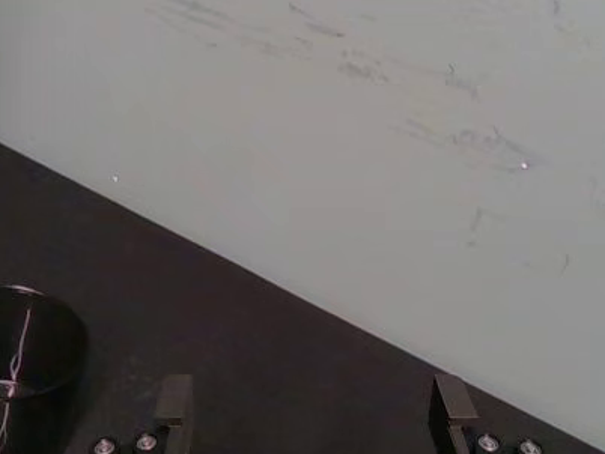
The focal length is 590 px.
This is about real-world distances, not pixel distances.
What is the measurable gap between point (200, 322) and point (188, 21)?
0.206 m

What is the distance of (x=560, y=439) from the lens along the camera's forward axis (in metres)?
0.417

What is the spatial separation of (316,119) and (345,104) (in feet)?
0.075

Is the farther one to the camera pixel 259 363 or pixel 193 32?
pixel 193 32

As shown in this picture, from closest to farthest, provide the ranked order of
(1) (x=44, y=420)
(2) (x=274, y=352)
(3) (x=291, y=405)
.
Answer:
1. (1) (x=44, y=420)
2. (3) (x=291, y=405)
3. (2) (x=274, y=352)

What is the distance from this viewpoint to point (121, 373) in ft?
1.055

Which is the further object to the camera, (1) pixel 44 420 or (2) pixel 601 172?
(2) pixel 601 172

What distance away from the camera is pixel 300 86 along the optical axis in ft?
1.312

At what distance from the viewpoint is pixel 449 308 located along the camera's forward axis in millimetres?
426

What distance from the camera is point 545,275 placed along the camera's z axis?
1.299ft

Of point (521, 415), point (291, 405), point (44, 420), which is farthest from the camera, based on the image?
point (521, 415)

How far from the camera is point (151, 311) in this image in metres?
0.374

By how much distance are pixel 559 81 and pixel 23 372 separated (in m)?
0.332

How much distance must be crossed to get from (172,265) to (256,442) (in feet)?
0.518

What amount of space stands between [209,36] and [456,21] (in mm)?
165

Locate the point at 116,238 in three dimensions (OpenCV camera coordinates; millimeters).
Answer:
(-135, 8, 429)

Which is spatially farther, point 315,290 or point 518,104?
point 315,290

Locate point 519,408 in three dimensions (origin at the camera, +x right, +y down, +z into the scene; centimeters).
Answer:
(15.9, 13.3, 43.7)

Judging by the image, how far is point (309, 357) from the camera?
1.288 ft

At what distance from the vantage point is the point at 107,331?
1.132 ft

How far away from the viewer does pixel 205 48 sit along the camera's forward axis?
0.410 metres

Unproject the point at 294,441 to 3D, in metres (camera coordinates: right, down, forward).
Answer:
(-0.005, 0.117, 0.325)

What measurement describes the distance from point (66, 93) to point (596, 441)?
473mm
